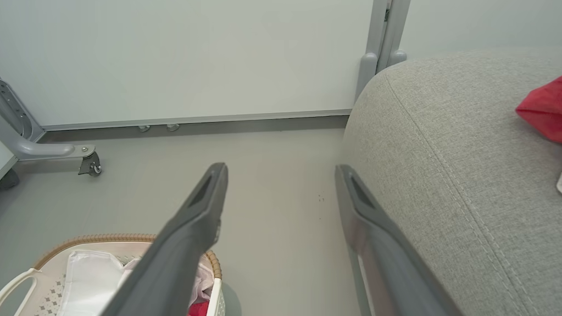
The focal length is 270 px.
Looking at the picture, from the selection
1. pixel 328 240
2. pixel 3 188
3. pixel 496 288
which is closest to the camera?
pixel 496 288

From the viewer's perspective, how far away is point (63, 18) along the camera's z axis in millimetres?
567

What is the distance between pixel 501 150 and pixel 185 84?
2.176 ft

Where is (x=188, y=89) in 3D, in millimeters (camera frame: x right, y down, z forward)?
(-247, -183, 706)

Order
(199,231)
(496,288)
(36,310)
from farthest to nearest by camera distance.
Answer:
(36,310) → (496,288) → (199,231)

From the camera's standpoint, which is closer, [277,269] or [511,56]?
[511,56]

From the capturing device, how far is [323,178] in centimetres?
68.4

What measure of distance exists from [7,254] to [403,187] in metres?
0.812

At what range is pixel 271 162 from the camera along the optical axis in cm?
73.3

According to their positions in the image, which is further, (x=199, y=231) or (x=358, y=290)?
(x=358, y=290)

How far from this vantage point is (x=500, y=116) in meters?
0.265

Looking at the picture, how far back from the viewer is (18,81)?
667 mm

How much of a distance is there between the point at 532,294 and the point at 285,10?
0.597 m

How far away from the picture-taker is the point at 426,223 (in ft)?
0.811

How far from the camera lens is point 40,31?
1.912 feet

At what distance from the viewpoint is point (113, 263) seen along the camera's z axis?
0.435m

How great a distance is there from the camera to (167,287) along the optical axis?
0.209 ft

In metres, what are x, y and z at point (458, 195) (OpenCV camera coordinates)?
(0.152, 0.032, 0.234)

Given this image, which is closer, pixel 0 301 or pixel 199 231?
pixel 199 231

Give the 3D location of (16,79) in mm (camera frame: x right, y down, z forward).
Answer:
(-710, -210, 663)

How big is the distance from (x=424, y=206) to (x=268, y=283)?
35.1cm

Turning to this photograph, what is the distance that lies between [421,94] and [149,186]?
644 mm

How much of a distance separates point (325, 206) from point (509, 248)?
439 mm
